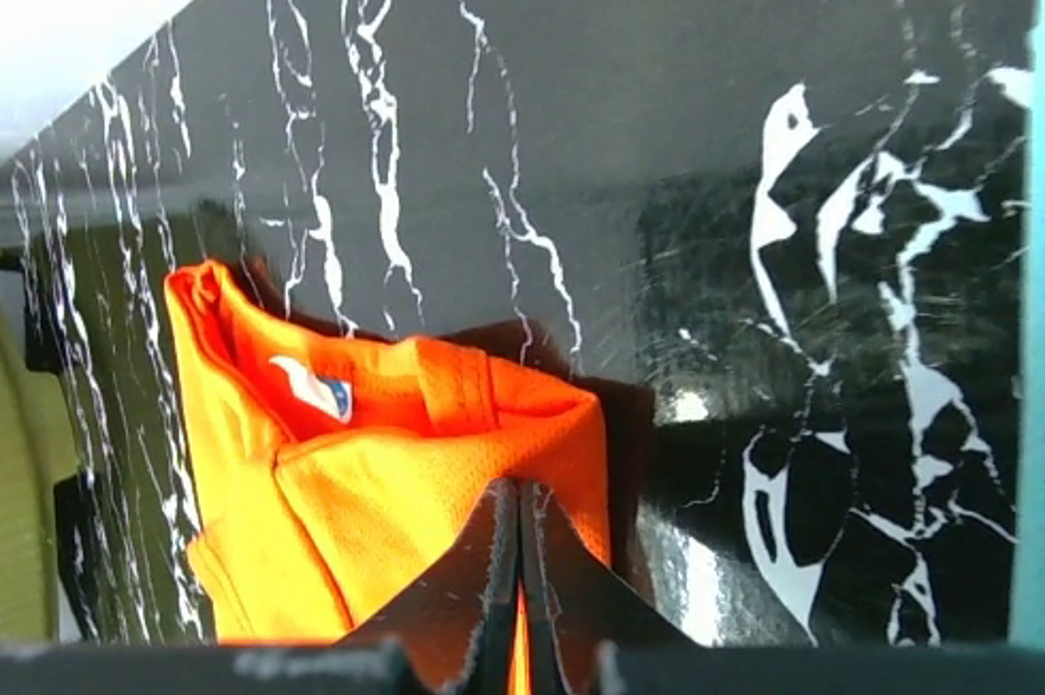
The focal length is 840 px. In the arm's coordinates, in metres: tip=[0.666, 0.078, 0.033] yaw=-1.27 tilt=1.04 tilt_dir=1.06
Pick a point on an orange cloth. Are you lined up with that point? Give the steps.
Orange cloth: pixel (346, 455)
Spot straight below the gripper: (584, 474)
Error right in the image ≈ -0.053 m
Error up in the image ≈ -0.003 m
Image right, in the arm's axes = (cos(yaw), sin(yaw)) = (cos(-1.27), sin(-1.27)) = (0.296, -0.955)
Image up, in the arm's axes = (-sin(yaw), cos(yaw)) = (0.955, 0.296)
Move = error right · image right + error up · image up = -0.053 · (0.296, -0.955) + (-0.003) · (0.955, 0.296) = (-0.019, 0.050) m
Goal = tip + move = (0.666, 0.078) + (-0.019, 0.050) = (0.647, 0.128) m
Length of the move = √((-0.019)² + 0.050²) = 0.053 m
Lined up (within 0.02 m)? 0.053 ≥ 0.02, so no
